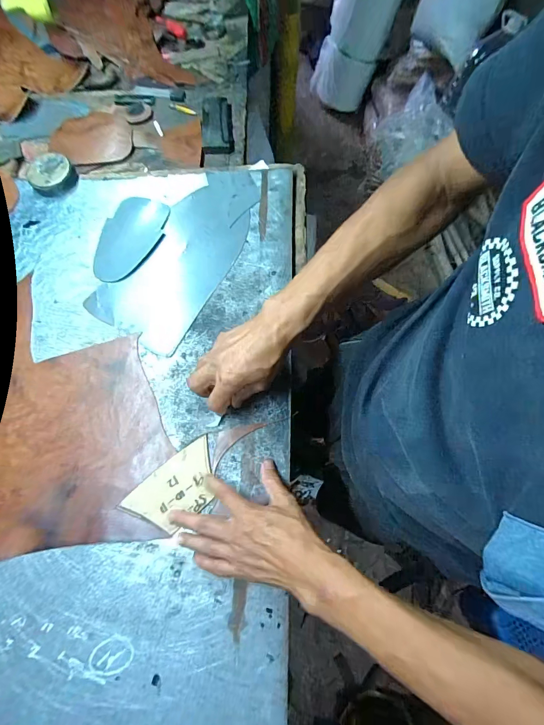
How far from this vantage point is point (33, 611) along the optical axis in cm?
38.9

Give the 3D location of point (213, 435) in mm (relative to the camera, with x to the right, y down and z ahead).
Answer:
(-76, 94, 451)

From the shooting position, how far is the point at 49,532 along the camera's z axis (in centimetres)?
41.8

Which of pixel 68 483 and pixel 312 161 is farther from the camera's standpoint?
pixel 312 161

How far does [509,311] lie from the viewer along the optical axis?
214 mm

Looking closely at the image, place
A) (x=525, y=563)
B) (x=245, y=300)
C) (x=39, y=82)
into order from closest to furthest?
(x=525, y=563)
(x=245, y=300)
(x=39, y=82)

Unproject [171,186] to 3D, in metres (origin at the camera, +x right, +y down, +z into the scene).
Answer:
(-0.173, -0.304, 0.602)

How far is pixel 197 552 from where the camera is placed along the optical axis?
393mm

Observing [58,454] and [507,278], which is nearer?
[507,278]

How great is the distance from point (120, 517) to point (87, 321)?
28.1 cm

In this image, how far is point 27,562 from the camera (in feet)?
1.330

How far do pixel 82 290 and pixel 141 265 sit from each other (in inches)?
3.78

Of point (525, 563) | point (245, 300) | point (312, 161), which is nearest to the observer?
point (525, 563)

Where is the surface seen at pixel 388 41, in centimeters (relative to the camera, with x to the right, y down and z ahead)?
(59.2, -163.5, 177.7)

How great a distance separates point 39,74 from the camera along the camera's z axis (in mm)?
771

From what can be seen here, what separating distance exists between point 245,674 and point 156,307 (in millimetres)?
460

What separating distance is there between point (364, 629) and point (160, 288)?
48.6 cm

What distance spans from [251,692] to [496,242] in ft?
1.523

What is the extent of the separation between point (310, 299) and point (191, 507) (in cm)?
28.2

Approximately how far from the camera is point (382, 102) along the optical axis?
1724 millimetres

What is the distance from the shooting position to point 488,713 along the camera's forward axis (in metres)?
0.232

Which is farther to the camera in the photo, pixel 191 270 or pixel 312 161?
pixel 312 161

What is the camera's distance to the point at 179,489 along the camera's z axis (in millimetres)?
428
